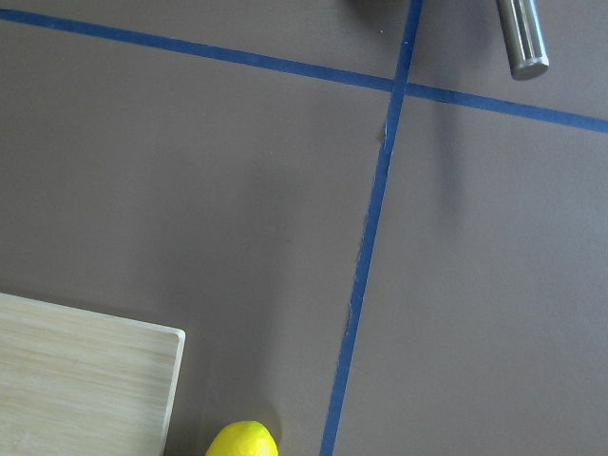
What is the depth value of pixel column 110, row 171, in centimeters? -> 35.7 cm
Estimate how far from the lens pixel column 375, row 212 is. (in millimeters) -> 352 mm
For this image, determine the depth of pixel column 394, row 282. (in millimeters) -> 350 mm
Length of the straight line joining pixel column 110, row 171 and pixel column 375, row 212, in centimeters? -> 21.7 cm
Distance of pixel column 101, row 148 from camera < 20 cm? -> no
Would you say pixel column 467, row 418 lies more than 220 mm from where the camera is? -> yes
